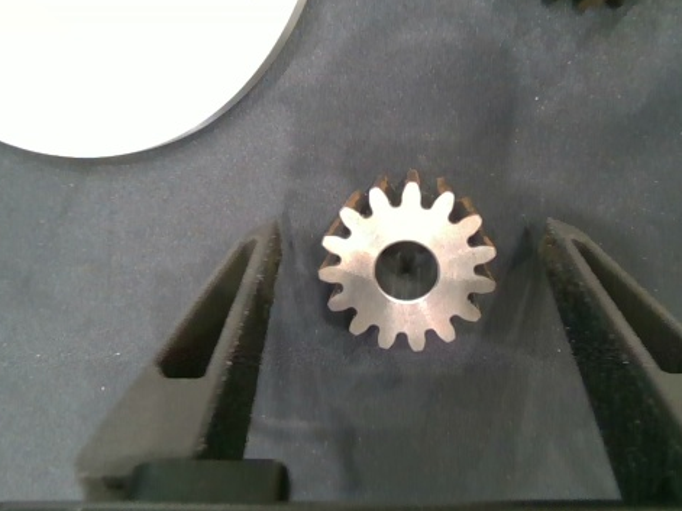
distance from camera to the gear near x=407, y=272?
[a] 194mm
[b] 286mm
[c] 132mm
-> c
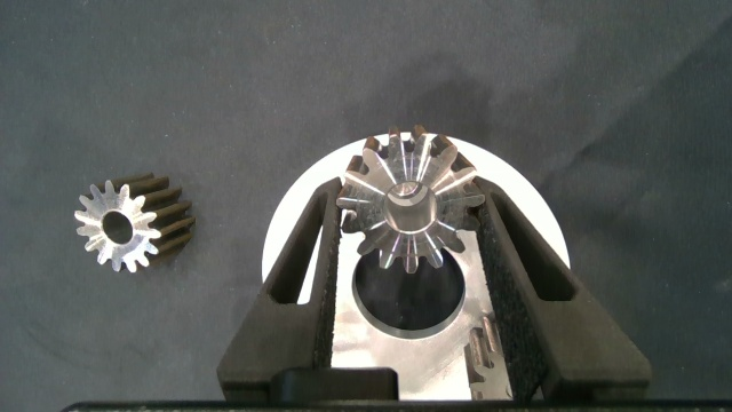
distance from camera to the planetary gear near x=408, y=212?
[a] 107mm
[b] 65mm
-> a
